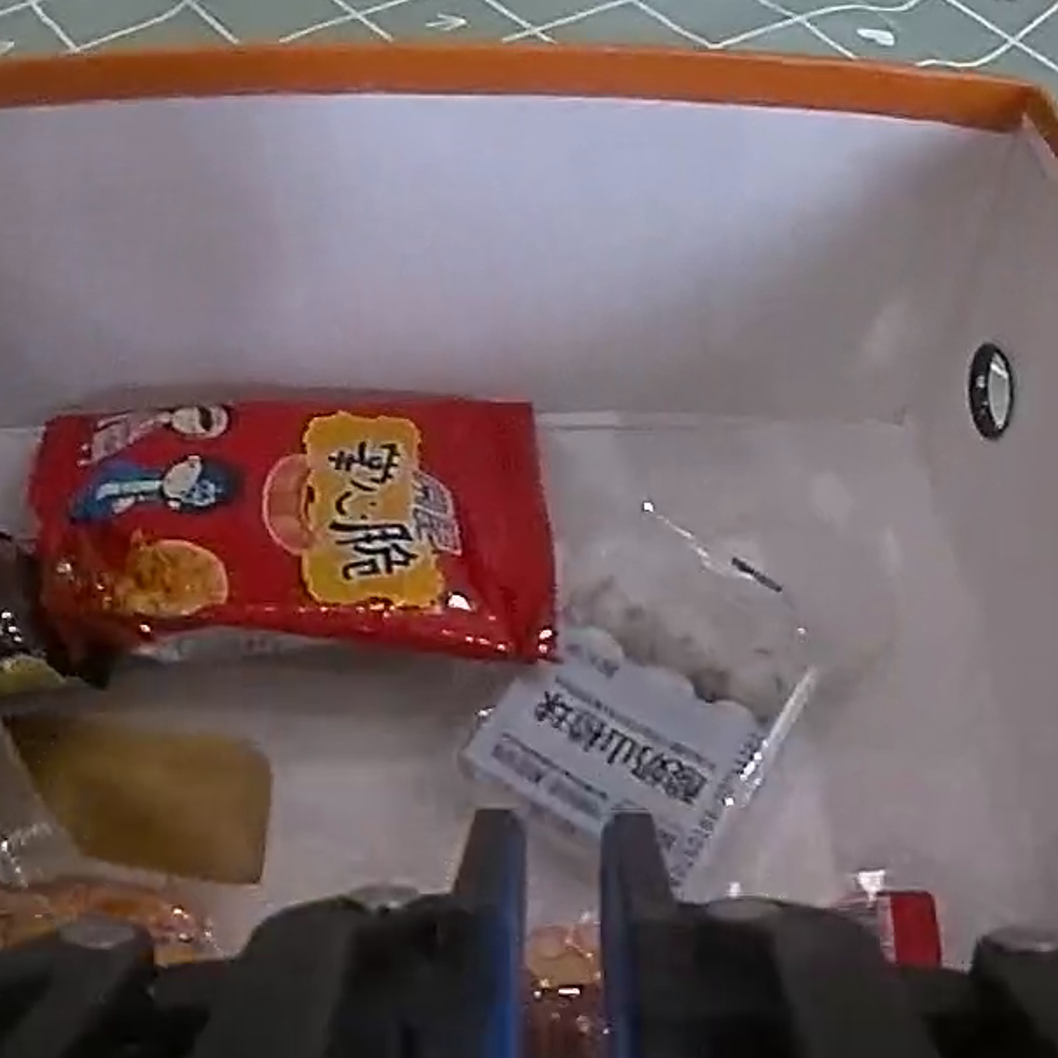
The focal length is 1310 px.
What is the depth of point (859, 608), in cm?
31.4
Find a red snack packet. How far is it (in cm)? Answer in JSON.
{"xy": [358, 519], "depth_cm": 28.1}
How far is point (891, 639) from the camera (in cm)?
30.8
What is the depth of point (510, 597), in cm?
27.7
